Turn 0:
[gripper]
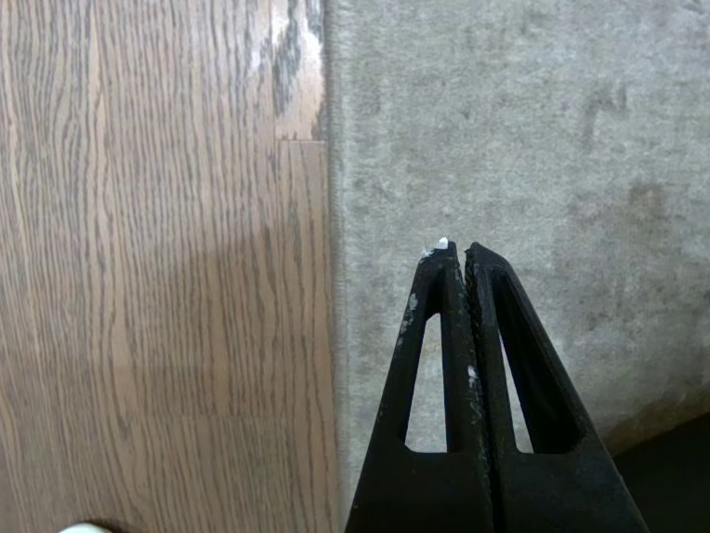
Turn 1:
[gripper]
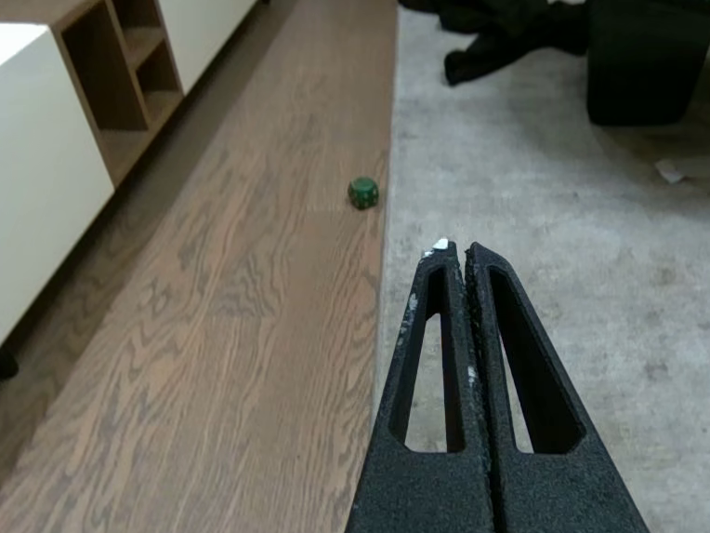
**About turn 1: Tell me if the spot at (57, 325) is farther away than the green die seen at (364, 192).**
no

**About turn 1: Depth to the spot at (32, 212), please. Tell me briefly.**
Roughly 93.5cm from the viewpoint.

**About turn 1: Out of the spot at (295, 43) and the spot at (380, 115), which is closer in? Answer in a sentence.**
That's the spot at (380, 115).

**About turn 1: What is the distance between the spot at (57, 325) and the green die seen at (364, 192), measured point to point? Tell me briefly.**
About 58.8cm.

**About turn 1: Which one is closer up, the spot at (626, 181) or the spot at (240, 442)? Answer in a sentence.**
I'd say the spot at (240, 442).

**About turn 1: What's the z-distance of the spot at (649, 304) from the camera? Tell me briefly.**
Depth: 97.4cm.

